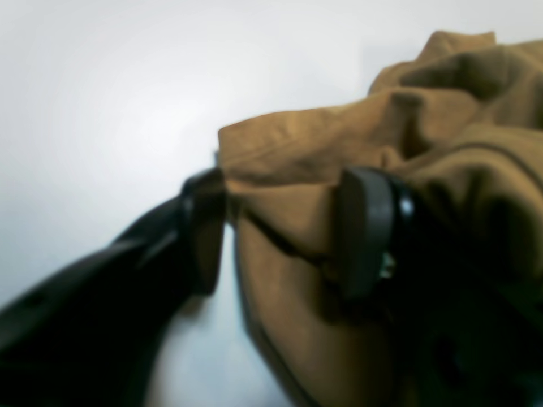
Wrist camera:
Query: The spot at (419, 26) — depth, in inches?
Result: 7.7
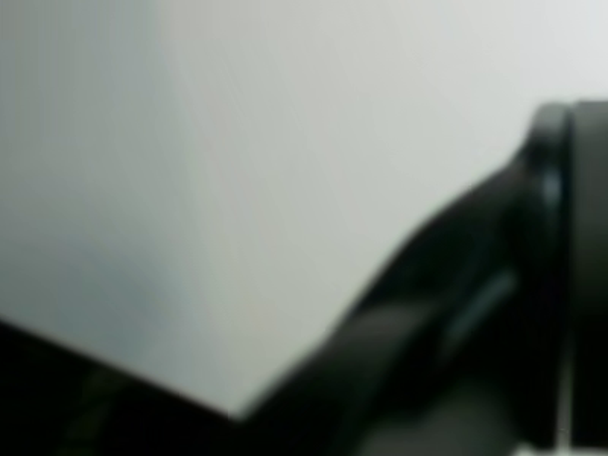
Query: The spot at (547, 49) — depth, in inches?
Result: 7.2
